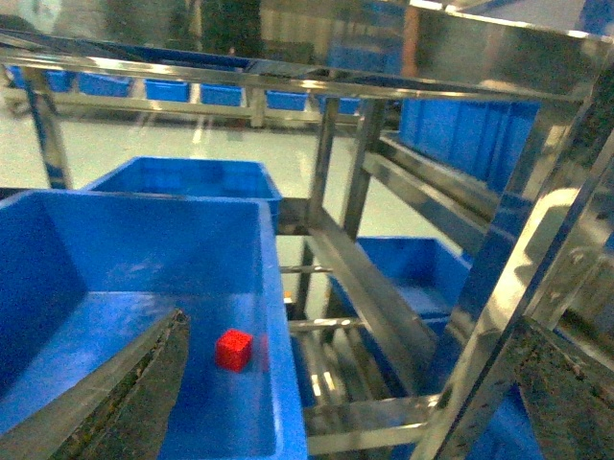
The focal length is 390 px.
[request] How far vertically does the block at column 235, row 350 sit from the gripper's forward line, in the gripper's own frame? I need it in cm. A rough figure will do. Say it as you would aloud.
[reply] Down twenty-eight centimetres
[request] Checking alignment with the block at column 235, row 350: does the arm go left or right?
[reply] Left
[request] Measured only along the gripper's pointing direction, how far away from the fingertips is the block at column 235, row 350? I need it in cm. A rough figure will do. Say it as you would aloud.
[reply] Twenty-six centimetres
